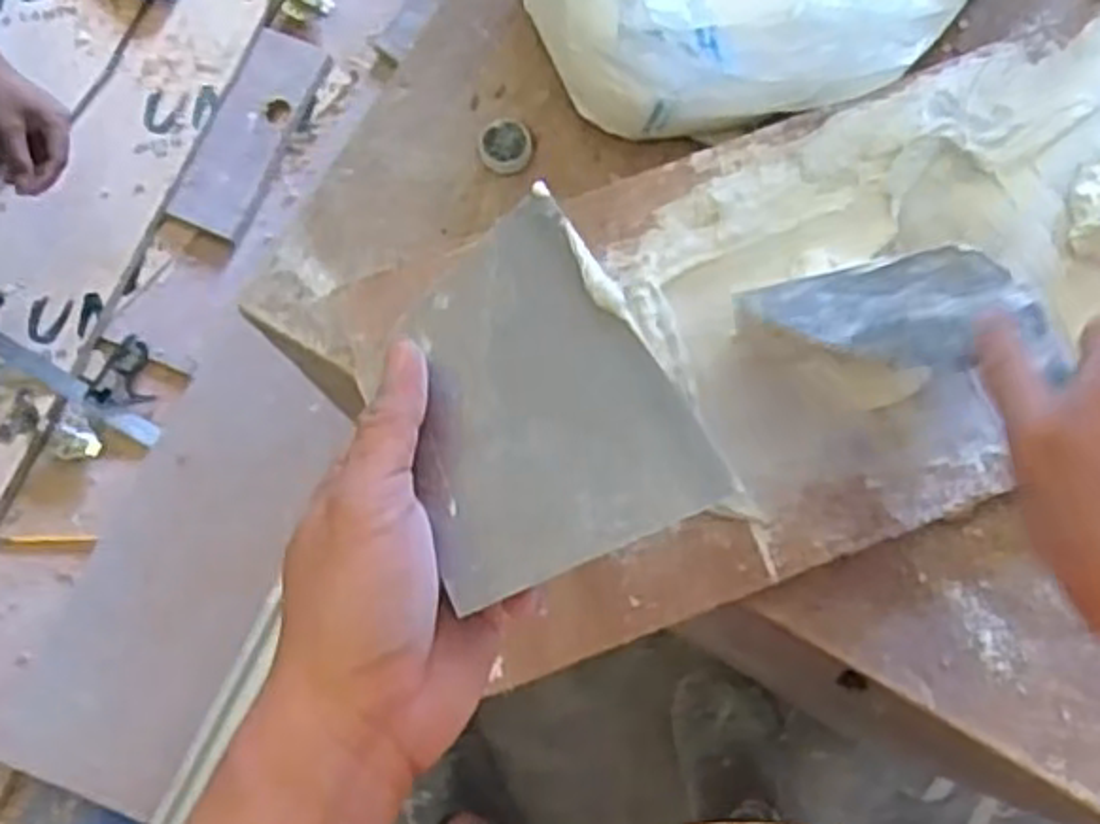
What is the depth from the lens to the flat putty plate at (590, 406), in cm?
37.7
